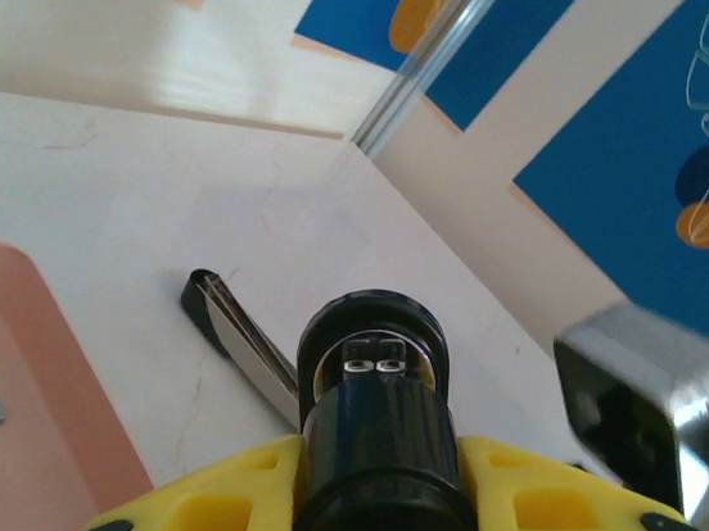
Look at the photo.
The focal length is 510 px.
**Question:** Which is farther from the spot the photo was taken from, the spot at pixel (63, 144) or the spot at pixel (538, 155)? Reply in plain English.
**Answer:** Checking the spot at pixel (63, 144) against the spot at pixel (538, 155), the farther from the camera turns out to be the spot at pixel (538, 155).

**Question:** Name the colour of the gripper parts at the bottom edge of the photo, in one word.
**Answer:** Yellow

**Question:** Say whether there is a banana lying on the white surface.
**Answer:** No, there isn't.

**Question:** The spot at pixel (251, 299) — depth? Reply in plain English.
**Answer:** Along the camera's viewing axis, the spot at pixel (251, 299) is 42.8 cm out.

**Question:** Tell me the distance from the viewpoint to the spot at pixel (175, 121). Reply in plain English.
**Answer:** The camera sees the spot at pixel (175, 121) at a depth of 55.8 cm.

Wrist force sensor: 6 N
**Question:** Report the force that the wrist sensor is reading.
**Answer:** The wrist force sensor reads 6 N.

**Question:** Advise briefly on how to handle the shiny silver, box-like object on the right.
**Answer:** Grip its sides gently but firmly.

**Question:** Could you estimate how far the spot near (374, 394) is from the camera? Reply in plain English.
**Answer:** Seen from the camera, the spot near (374, 394) lies at a depth of 8.1 cm.

